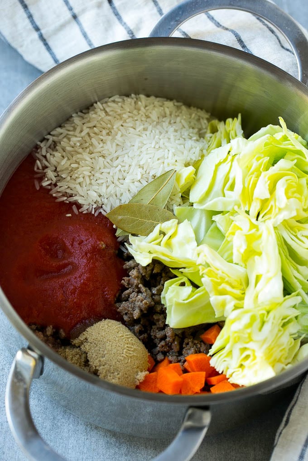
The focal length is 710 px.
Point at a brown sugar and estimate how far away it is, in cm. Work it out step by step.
Pixel: (113, 353)
Endpoints: (82, 333), (145, 373)
Apparent size = √((145 − 82)² + (373 − 333)²) = 75 px
Actual size ≈ 5.5 cm
Distance = focal length × actual size / apparent size = 710 × 5.5 / 75 = 52.1 cm
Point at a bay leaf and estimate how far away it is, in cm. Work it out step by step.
Pixel: (138, 217)
Endpoints: (107, 217), (174, 217)
Apparent size = 174 − 107 = 67 px
Actual size ≈ 5.4 cm
Distance = focal length × actual size / apparent size = 710 × 5.4 / 67 = 57.2 cm
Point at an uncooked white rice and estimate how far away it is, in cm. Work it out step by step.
Pixel: (119, 150)
Endpoints: (41, 176), (208, 118)
Apparent size = √((208 − 41)² + (176 − 118)²) = 177 px
Actual size ≈ 15.2 cm
Distance = focal length × actual size / apparent size = 710 × 15.2 / 177 = 61.0 cm
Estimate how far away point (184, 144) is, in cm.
62.4
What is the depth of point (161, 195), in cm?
58.7
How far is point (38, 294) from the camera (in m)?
0.53
